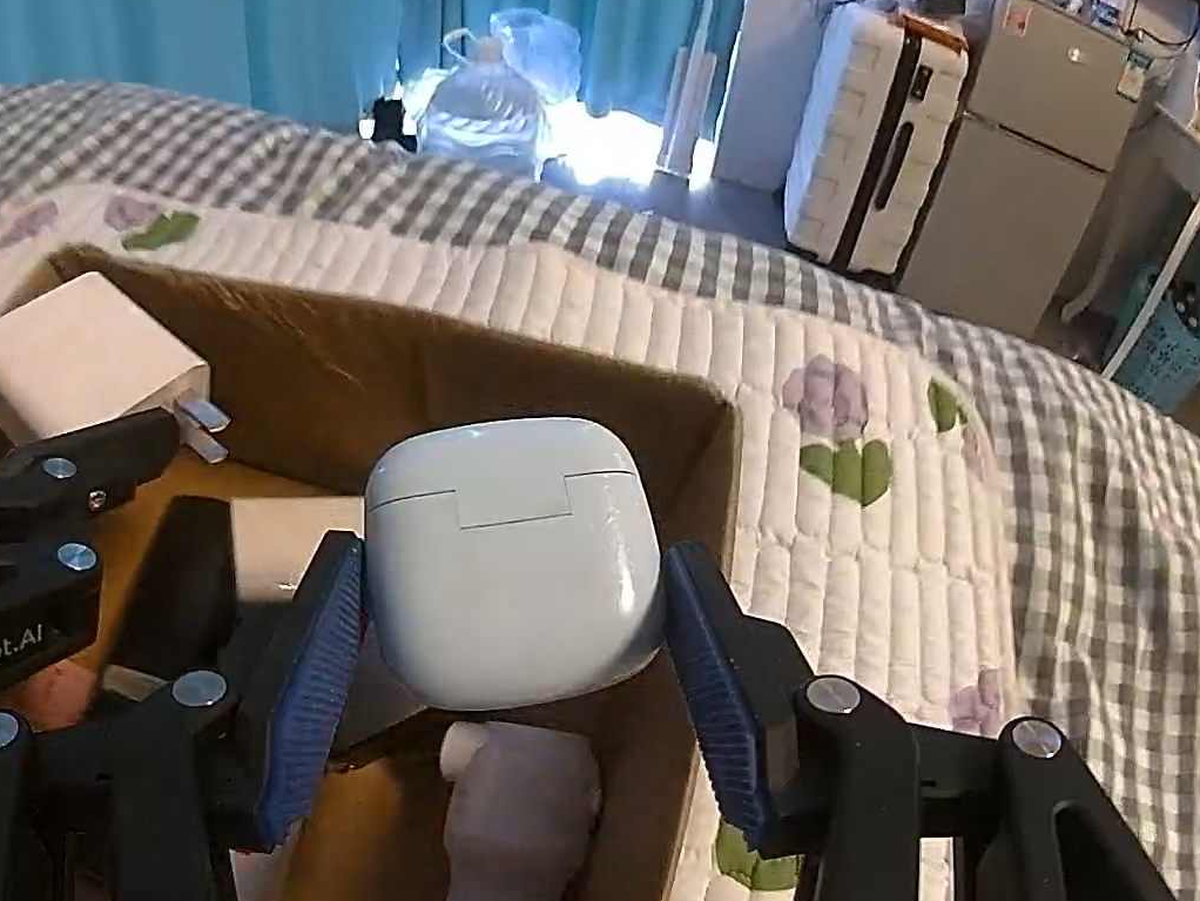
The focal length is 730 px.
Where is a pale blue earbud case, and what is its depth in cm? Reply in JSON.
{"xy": [519, 563], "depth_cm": 10.6}
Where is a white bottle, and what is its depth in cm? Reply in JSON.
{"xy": [507, 856], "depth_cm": 16.7}
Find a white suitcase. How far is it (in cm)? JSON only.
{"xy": [871, 140], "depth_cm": 134.8}
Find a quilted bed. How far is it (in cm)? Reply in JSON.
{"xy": [930, 516], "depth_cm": 27.3}
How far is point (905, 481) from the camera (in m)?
0.282
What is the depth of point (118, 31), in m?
1.039
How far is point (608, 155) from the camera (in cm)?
202.8
